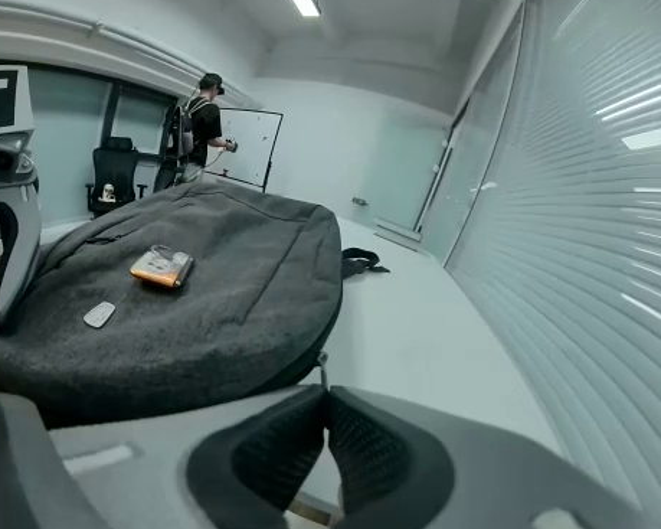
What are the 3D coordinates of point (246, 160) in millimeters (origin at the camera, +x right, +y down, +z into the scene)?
(-1053, -1327, 2529)

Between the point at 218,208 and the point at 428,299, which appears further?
the point at 428,299

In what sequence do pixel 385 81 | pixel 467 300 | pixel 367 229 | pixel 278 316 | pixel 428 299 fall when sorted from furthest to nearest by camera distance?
pixel 385 81 → pixel 367 229 → pixel 467 300 → pixel 428 299 → pixel 278 316

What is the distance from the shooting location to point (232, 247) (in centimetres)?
25.2

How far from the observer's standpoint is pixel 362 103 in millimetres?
2607

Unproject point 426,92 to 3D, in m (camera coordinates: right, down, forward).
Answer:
(1.265, -2.285, 2.336)

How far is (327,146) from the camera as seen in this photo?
287.1cm

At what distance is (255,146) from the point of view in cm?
244.8

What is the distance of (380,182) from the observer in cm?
278.5

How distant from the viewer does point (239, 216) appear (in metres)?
0.305

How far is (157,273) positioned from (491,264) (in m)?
0.692

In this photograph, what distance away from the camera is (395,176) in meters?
2.714

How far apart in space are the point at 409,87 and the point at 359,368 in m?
3.470

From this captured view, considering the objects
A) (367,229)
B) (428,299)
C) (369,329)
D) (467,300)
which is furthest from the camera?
(367,229)

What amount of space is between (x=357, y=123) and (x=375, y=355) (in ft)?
10.560

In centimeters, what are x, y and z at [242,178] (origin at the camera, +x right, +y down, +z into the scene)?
(-112.8, -112.7, 260.5)

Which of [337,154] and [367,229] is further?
[337,154]

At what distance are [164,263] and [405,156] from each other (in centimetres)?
304.7

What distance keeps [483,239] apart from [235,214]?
2.342 ft

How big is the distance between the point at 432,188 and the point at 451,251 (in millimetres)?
2140

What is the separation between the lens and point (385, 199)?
9.259 feet

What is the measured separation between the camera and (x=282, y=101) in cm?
287.8

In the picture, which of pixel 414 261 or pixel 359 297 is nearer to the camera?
pixel 359 297
